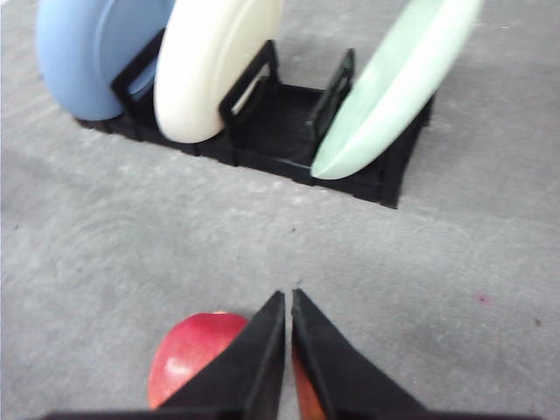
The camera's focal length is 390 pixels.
### what is distance of the fruit at x=189, y=354 to the camera
Roughly is fine.
approx. 24 centimeters

### What is the true 3D distance from the spot at pixel x=462, y=322 to the spot at pixel x=168, y=170? Roughly is fine.
approx. 32 centimeters

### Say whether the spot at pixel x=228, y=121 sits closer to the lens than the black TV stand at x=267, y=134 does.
I don't see any black TV stand in this image.

### How far away from the viewer does the spot at pixel x=543, y=399 sit? Roughly is fine.
approx. 25 centimeters

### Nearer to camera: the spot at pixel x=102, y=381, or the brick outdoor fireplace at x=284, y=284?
This image doesn't seem to have a brick outdoor fireplace in it.

